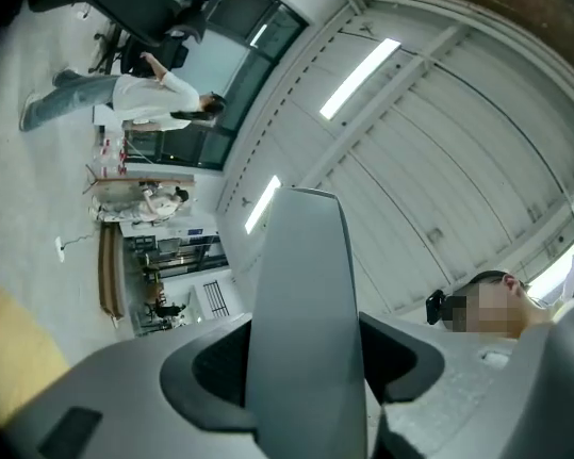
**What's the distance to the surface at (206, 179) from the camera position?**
4.25 m

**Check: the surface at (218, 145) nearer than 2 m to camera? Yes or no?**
No

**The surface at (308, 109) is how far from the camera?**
2.77 m

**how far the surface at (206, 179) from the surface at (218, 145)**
0.98 m

